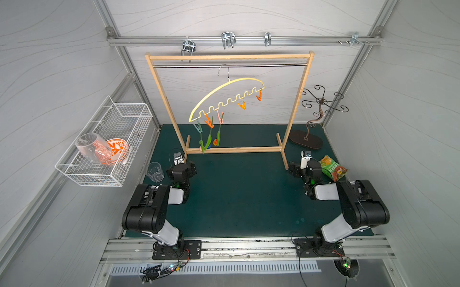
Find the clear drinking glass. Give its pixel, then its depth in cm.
(155, 172), 97.1 cm
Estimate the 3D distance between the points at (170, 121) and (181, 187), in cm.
32.5
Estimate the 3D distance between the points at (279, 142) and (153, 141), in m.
0.85
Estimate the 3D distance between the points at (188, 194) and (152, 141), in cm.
62.9
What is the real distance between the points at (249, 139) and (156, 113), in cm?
65.9
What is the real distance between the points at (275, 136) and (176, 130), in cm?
64.0
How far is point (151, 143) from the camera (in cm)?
120.3
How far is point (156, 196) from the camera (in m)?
0.50
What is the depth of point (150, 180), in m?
0.96
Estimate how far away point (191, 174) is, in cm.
88.5
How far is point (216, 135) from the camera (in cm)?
95.2
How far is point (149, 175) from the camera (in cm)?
93.8
